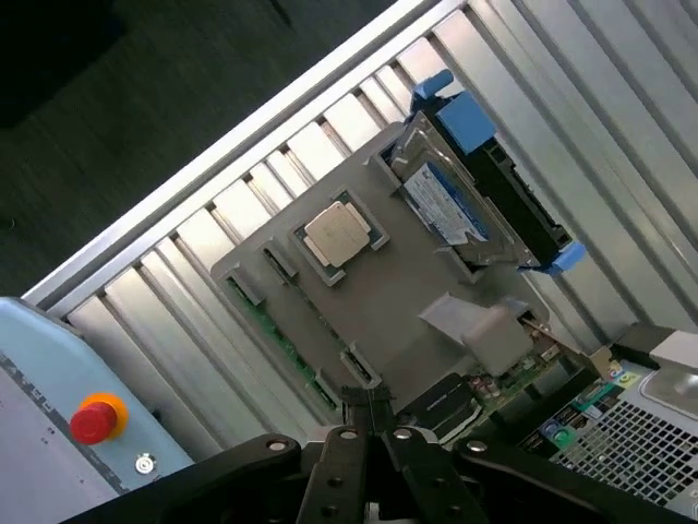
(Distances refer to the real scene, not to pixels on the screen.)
How far off is the spot at pixel (323, 231) from the spot at pixel (664, 378)? Answer: 27.9cm
For the log: distance between the spot at pixel (161, 246) and the spot at pixel (176, 447)? Answer: 16.4cm
Camera-to-spot at pixel (664, 378) range? Answer: 31.4cm
In the actual world, the spot at pixel (167, 92) is how far from the spot at pixel (71, 336)? Answer: 107.8cm
Quick one: depth of the spot at pixel (161, 246)? Answer: 36.6cm
